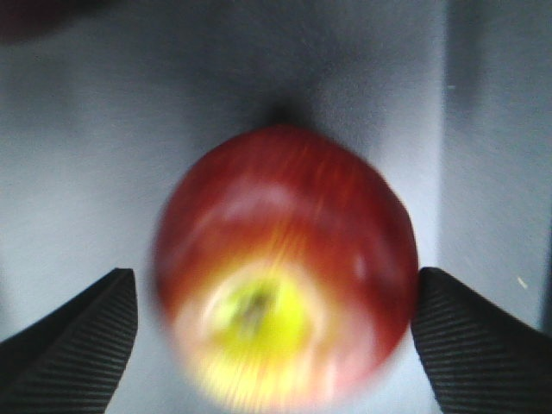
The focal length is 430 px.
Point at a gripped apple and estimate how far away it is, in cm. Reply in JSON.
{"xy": [286, 258], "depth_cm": 9.1}
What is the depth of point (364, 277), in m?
0.09
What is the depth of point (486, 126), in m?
0.16
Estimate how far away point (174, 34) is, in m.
0.15
